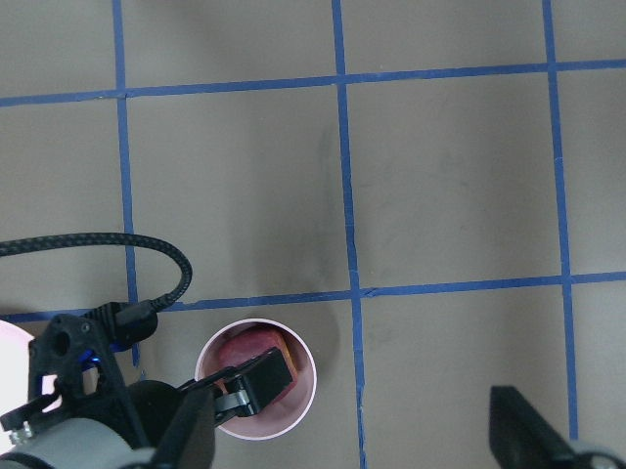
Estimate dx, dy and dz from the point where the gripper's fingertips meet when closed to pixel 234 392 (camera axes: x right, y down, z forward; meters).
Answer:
(-0.068, 0.051, 0.156)

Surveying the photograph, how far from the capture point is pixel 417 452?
50.2cm

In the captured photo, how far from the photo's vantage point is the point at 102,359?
10.83 inches

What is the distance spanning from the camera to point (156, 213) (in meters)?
0.496

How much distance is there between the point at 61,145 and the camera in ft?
1.620

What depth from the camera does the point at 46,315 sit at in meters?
0.494

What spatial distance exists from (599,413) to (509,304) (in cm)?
16.1

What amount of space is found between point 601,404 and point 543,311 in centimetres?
12.4

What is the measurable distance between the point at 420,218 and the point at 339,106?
151mm

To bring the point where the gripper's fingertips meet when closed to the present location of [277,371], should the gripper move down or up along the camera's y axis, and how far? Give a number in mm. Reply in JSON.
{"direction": "down", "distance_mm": 45}

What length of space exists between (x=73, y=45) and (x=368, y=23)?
32.3 centimetres

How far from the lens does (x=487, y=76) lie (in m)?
0.501

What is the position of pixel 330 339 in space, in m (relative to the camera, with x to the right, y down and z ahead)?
(0.017, 0.114, 0.501)

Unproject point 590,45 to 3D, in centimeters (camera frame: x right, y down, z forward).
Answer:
(30.7, -21.2, 50.2)

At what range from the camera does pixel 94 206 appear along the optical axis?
0.495 metres

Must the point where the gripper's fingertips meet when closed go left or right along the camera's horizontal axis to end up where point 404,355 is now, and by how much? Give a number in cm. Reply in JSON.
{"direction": "right", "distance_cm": 8.7}

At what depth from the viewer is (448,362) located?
1.646 feet

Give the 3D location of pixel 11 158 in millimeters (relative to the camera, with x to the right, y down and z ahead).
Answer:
(-330, -84, 493)

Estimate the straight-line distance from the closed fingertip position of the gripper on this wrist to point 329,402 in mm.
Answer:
363

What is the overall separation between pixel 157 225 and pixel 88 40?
21.6cm

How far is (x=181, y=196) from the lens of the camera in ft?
1.629

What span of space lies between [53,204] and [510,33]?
53.6cm
